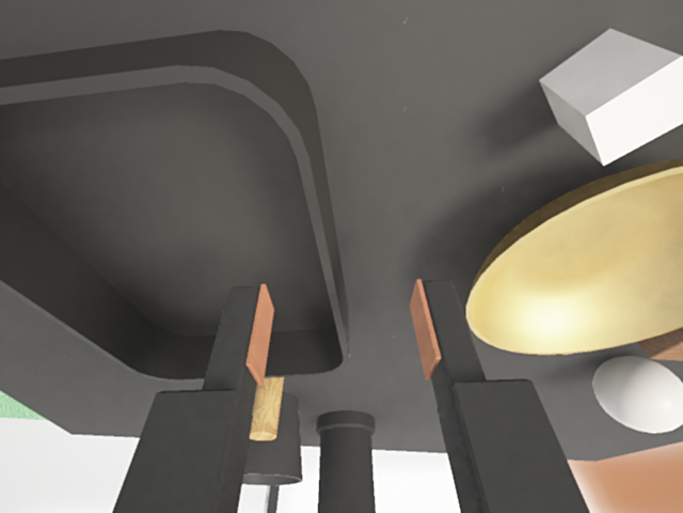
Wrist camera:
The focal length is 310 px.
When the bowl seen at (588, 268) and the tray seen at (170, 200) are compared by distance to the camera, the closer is the tray.
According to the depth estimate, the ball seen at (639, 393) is 271 mm from the camera.
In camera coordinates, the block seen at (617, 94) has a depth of 97 mm.
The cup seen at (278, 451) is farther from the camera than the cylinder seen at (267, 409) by 51 mm.
